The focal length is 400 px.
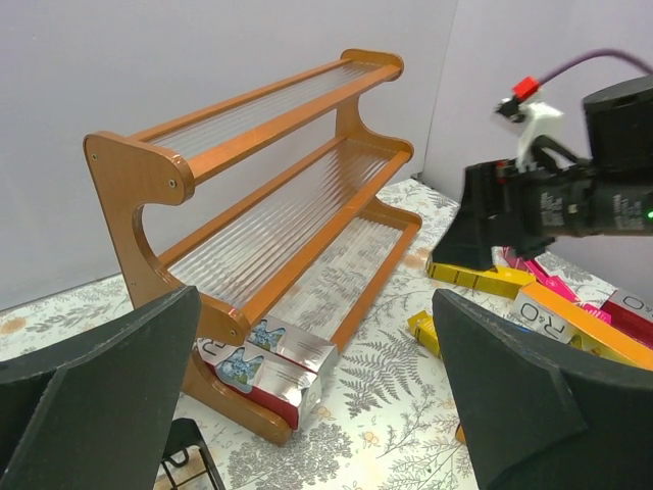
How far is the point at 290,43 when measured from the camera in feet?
2.08

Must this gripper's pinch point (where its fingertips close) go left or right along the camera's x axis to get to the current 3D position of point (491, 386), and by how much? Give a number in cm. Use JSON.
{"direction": "right", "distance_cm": 4.5}

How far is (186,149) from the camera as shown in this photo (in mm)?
334

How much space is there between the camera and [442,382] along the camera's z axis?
50.1 centimetres

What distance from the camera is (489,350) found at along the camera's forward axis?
0.10 metres

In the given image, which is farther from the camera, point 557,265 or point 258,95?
point 557,265

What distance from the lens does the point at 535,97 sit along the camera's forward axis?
0.36 metres

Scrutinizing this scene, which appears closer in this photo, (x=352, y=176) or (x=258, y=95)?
(x=258, y=95)

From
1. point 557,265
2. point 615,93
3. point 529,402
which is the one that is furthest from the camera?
point 557,265

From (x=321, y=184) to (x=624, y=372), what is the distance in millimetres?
549

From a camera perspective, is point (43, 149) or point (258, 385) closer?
point (258, 385)

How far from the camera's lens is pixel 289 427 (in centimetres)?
41.2

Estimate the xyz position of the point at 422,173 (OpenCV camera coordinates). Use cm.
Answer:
(26.4, -19.1, 100.9)

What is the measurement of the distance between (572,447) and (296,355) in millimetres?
390

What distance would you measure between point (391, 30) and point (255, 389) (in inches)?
26.23

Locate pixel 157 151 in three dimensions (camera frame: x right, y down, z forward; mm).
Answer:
(-115, -70, 286)

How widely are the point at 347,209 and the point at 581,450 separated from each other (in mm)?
465

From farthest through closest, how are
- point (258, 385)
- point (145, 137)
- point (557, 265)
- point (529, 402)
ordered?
1. point (557, 265)
2. point (258, 385)
3. point (145, 137)
4. point (529, 402)

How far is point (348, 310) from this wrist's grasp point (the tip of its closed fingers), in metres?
0.46

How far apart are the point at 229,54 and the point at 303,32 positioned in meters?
0.13

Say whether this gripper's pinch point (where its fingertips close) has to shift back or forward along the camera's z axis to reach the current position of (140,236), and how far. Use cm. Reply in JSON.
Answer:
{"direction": "forward", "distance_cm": 20.7}

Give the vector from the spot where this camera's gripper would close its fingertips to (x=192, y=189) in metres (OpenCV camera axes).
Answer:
(-0.092, -0.062, 0.145)

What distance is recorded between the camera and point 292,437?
0.44 meters

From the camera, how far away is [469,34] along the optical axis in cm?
79.2

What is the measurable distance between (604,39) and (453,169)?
36.7 centimetres

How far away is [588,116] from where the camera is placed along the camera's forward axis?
29.8cm

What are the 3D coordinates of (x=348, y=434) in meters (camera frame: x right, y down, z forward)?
(0.033, 0.205, 0.440)
